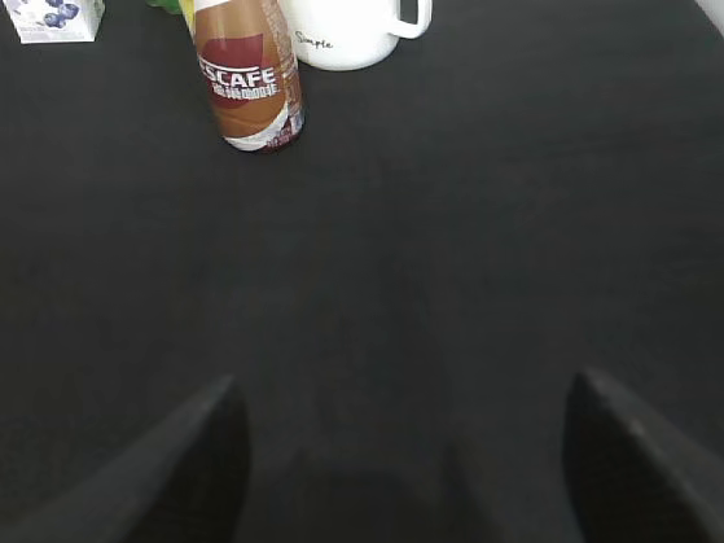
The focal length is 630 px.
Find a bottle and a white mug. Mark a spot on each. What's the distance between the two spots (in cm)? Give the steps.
Bottle: pixel (242, 38), depth ≈ 32.9 cm
White mug: pixel (341, 35), depth ≈ 42.9 cm
Gap across the image ≈ 5.6 cm
Depth gap = 42.9 - 32.9 = 10.0 cm
Straight-line distance = sqrt(gap across the image^2 + depth gap^2) = sqrt(5.6^2 + 10.0^2) = 11.5 cm
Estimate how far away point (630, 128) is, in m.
0.404
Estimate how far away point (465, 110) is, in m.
0.415
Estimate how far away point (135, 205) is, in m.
0.366
